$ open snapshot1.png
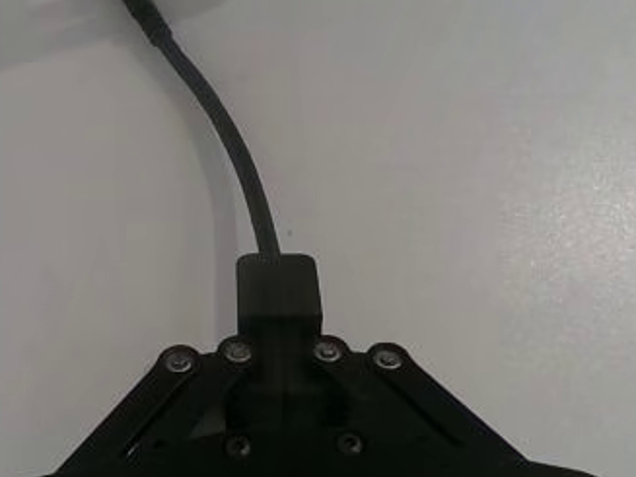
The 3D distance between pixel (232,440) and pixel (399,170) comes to 14 centimetres.
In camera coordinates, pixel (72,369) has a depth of 20 centimetres.
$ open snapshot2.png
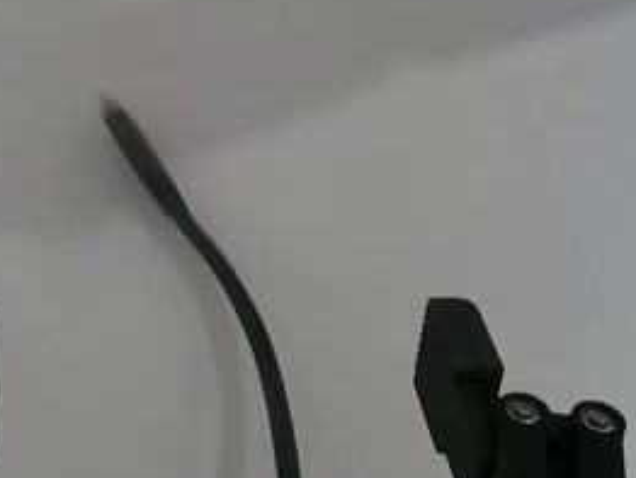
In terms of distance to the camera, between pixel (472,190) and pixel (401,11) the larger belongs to pixel (401,11).
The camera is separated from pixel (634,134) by 36 centimetres.
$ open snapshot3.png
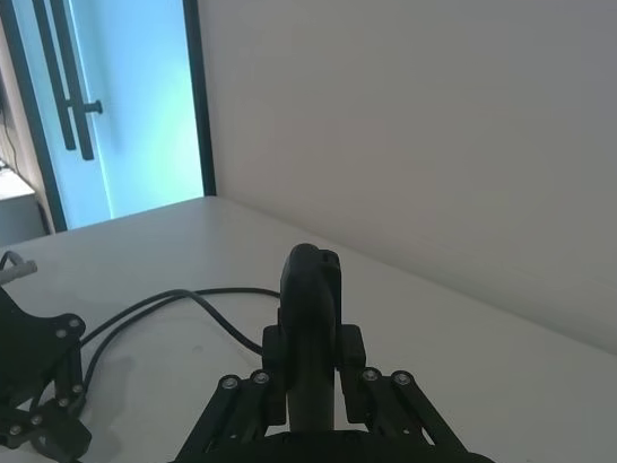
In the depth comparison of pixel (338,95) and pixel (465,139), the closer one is pixel (465,139).
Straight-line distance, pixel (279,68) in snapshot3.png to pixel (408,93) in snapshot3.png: 19 centimetres.
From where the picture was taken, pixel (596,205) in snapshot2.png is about 33 centimetres away.
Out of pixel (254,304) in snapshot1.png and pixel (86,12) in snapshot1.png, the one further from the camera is pixel (86,12) in snapshot1.png.
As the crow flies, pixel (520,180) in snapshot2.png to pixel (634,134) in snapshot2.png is 5 centimetres.
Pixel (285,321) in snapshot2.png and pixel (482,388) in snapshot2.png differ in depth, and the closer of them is pixel (482,388) in snapshot2.png.
